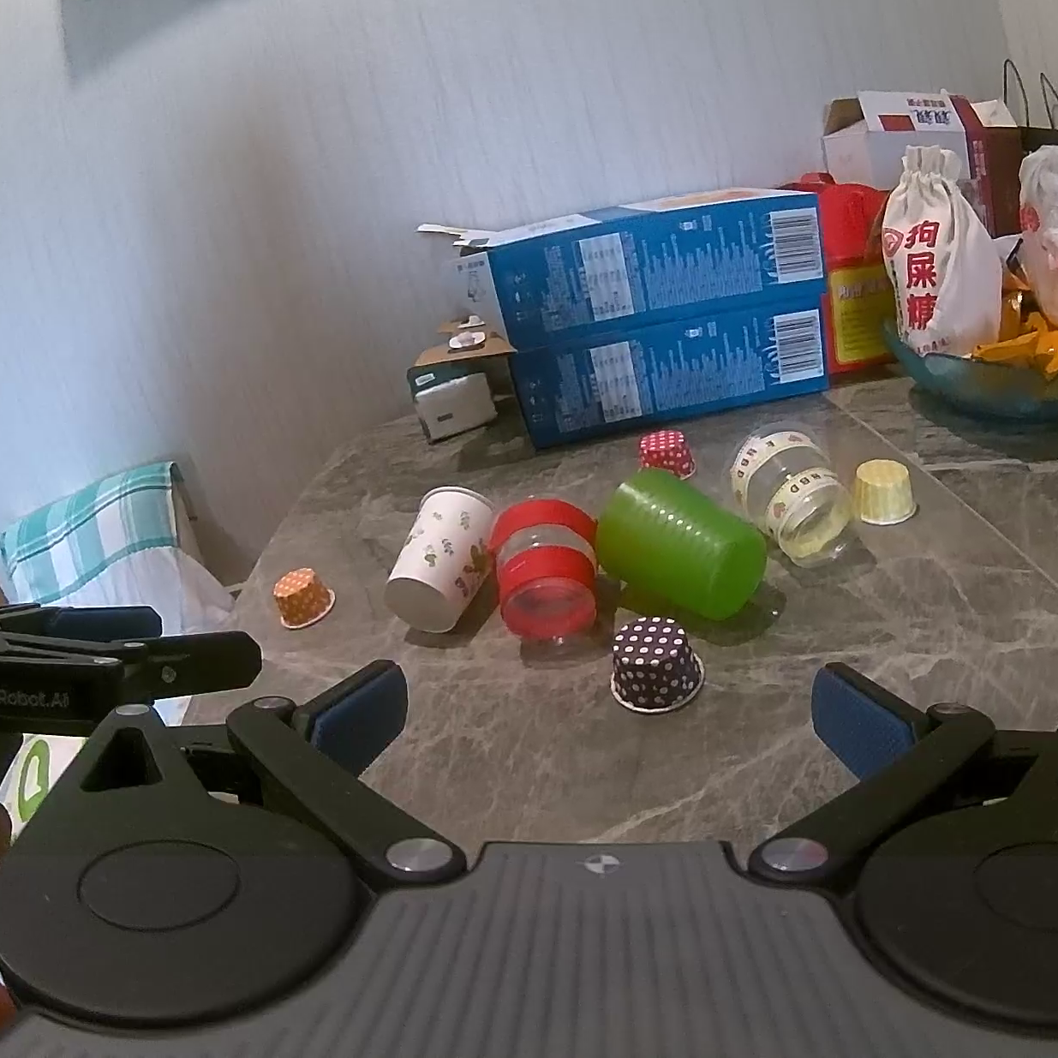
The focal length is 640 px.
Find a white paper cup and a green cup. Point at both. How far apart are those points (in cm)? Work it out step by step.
White paper cup: pixel (439, 572), depth ≈ 38.0 cm
Green cup: pixel (663, 537), depth ≈ 34.7 cm
Difference in the image plane ≈ 13.5 cm
Depth difference = 38.0 - 34.7 = 3.3 cm
Distance = sqrt(difference in the image plane^2 + depth difference^2) = sqrt(13.5^2 + 3.3^2) = 13.9 cm
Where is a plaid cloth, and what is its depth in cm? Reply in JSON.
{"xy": [63, 545], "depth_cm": 72.7}
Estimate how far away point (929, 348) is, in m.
0.472
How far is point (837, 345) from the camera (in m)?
0.616
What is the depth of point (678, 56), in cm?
66.5
